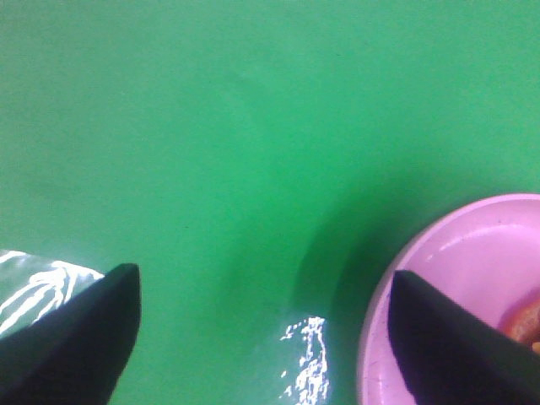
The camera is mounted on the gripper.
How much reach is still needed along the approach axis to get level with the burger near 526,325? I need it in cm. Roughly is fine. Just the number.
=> 10
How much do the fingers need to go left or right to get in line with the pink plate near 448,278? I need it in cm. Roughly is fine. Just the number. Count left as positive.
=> -11
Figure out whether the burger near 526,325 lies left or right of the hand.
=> right
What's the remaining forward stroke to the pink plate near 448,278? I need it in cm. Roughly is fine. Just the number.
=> 11
